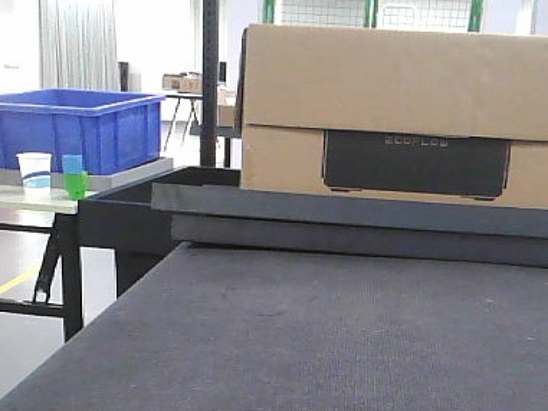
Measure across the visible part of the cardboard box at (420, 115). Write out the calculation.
Real size ≈ 21.4 cm
Opposite edges: (417, 198), (425, 31)
Apparent size = √((425 − 417)² + (198 − 31)²) = 167 px
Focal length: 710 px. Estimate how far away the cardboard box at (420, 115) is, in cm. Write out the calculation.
Depth = focal length × real size / apparent size = 710 × 21.4 / 167 = 91.0 cm
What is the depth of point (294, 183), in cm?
98.6
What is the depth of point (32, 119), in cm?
155.7
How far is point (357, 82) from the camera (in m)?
0.93
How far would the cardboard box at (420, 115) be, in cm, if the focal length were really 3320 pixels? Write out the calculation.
Depth = focal length × real size / apparent size = 3320 × 21.4 / 167 = 425.4 cm
